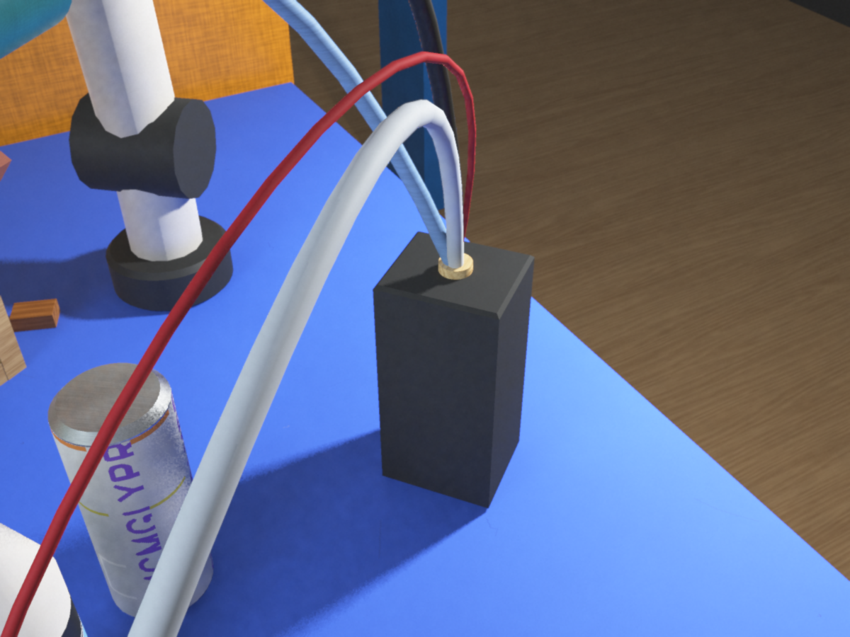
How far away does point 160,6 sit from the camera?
0.90 metres

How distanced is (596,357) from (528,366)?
1.92 inches

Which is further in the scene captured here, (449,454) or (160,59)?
(160,59)

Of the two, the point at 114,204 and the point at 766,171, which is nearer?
the point at 114,204

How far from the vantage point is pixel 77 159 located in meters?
0.60

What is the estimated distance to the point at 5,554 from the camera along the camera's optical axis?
1.039 ft

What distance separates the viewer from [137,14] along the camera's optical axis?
21.65 inches

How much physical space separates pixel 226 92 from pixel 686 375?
3.071 ft

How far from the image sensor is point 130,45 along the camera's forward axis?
0.56 m

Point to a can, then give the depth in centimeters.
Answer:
[127, 475], 39.2 centimeters

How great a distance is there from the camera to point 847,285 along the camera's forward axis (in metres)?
1.75

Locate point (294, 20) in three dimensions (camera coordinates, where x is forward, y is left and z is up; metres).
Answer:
(0.350, 0.051, 0.116)

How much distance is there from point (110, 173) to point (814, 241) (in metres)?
1.63

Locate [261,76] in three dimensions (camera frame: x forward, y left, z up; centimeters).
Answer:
(99.9, 18.2, 27.0)

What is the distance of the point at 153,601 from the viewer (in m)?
0.16

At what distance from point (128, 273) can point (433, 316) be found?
0.982 feet

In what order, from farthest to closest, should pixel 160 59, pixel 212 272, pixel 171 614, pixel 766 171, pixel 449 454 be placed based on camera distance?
pixel 766 171 → pixel 160 59 → pixel 449 454 → pixel 212 272 → pixel 171 614

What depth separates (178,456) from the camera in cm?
41.3
